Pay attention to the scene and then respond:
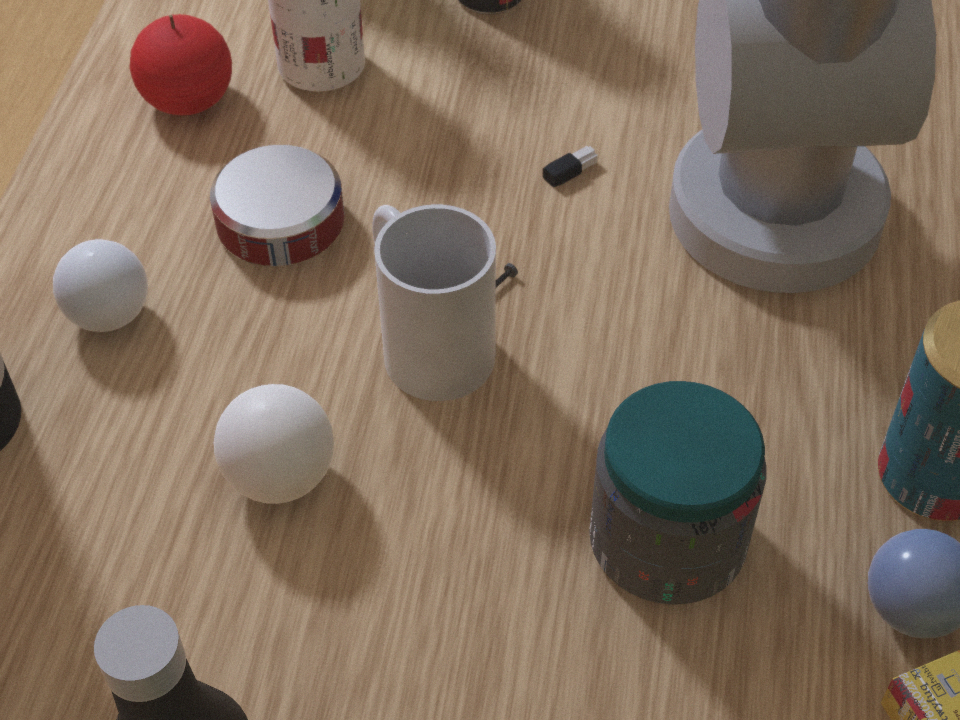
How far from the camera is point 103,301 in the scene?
34.53 inches

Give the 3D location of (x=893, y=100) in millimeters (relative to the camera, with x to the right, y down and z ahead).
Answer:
(235, -147, 831)

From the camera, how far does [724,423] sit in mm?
752

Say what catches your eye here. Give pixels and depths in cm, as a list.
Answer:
- ball (100, 285): 87.4 cm
- jar (677, 492): 72.5 cm

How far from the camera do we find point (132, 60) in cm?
100.7

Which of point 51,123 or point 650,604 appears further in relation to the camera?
point 51,123

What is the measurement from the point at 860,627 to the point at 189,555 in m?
0.368

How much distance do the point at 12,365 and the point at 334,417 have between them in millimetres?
204

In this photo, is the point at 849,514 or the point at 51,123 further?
the point at 51,123

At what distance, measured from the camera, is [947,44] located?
1085mm

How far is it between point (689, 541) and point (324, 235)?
0.337m

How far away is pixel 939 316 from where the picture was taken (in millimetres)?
761

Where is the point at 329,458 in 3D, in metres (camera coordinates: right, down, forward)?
(-0.084, 0.055, 0.815)

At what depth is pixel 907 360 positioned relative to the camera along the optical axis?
89.9 cm

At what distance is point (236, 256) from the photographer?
949mm

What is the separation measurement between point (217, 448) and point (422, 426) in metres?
0.128

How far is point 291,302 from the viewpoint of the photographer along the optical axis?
93.0cm
